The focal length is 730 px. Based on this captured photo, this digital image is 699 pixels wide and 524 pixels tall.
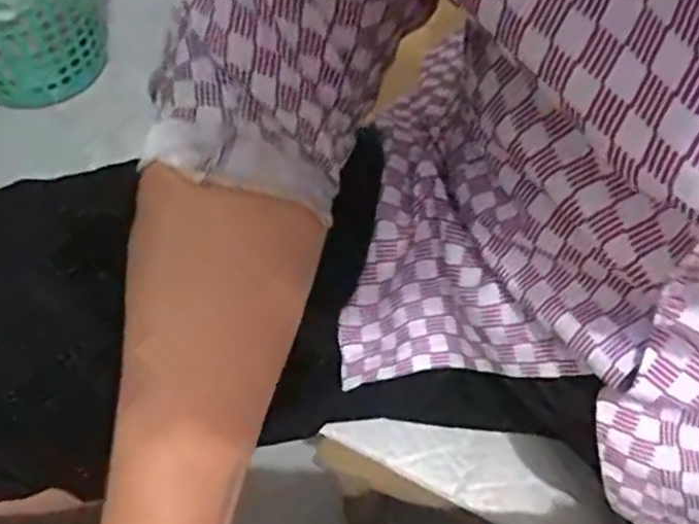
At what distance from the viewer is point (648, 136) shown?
0.619 feet

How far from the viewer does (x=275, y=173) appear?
0.296 m

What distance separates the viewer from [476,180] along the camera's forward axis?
0.340 m

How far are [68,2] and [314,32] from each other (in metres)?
0.745

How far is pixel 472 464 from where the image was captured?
1.521ft

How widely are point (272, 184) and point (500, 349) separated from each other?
13.8 cm

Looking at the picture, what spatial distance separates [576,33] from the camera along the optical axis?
0.663 feet

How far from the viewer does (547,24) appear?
209 mm

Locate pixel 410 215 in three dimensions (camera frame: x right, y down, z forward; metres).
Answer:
(0.032, -0.022, 0.368)

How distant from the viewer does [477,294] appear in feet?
1.154

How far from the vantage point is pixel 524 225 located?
308 mm

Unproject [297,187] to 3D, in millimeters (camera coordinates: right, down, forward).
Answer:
(-21, -29, 303)

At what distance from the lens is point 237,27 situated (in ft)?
0.902

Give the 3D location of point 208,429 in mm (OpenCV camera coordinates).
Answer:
(-51, 63, 266)
